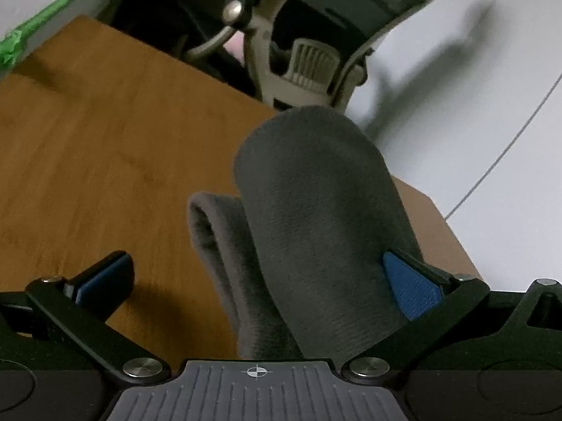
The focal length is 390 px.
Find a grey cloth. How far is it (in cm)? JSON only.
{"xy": [292, 253], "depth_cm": 15.0}
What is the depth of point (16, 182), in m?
0.156
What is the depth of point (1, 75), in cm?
20.3
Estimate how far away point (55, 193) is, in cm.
16.6
